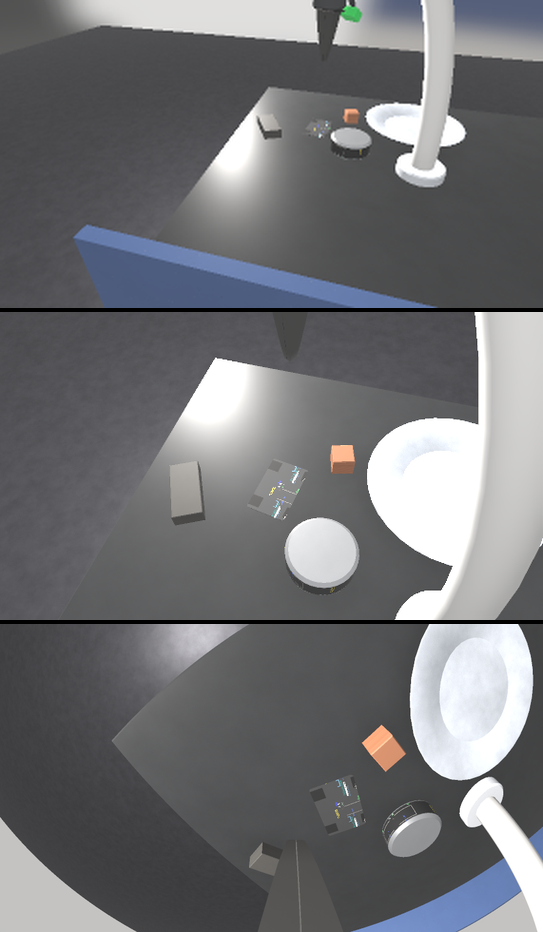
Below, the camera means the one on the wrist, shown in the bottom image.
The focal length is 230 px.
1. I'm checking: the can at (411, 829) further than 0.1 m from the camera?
Yep.
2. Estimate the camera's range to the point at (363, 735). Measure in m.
Around 0.229 m.
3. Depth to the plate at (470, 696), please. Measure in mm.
That's 188 mm.
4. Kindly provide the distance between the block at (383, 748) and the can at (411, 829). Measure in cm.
I get 12.7 cm.
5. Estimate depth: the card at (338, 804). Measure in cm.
Looks like 27.8 cm.
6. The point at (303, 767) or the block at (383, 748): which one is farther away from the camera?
Looks like the point at (303, 767).
